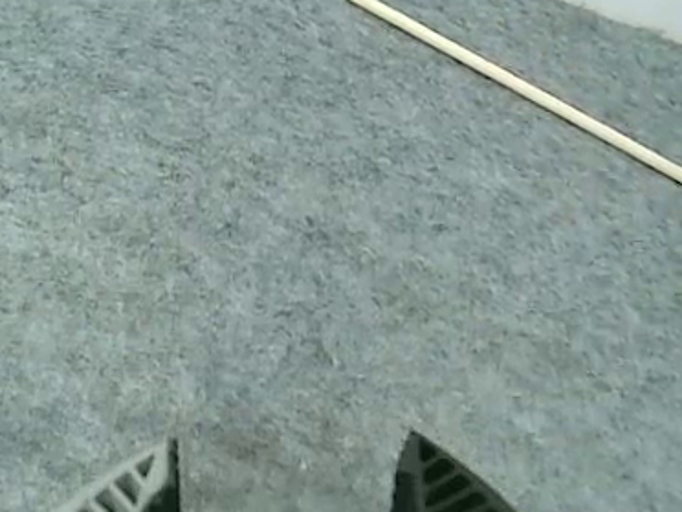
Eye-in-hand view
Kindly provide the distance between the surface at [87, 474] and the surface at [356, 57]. approximately 22.4 centimetres
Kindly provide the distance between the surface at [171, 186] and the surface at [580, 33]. approximately 26.3 centimetres
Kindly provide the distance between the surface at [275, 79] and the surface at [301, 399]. approximately 14.5 centimetres
